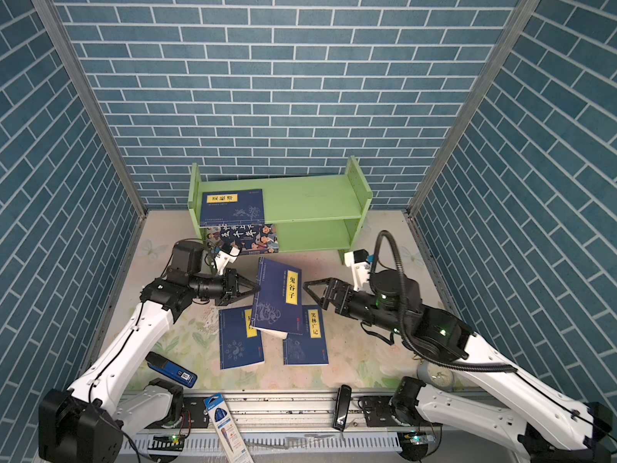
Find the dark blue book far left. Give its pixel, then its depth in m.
(226, 316), 0.928 m
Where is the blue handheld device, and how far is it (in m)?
(162, 364), 0.793 m
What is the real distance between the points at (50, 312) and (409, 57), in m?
1.218
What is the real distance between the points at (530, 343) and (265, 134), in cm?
96.3
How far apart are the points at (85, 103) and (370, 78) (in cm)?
88.9
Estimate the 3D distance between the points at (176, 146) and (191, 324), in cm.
63.4
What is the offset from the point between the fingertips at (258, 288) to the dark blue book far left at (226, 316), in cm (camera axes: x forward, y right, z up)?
21.1, -11.1, -12.9
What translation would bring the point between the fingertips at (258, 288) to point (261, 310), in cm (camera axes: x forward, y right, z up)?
-2.2, 0.8, -5.0
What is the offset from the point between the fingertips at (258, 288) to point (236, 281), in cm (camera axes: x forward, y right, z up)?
-4.0, -5.1, 2.4
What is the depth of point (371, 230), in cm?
119.2
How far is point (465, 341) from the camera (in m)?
0.461
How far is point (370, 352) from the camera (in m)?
0.863
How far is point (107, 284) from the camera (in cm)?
101.8
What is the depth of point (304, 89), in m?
0.890
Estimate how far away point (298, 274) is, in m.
0.786
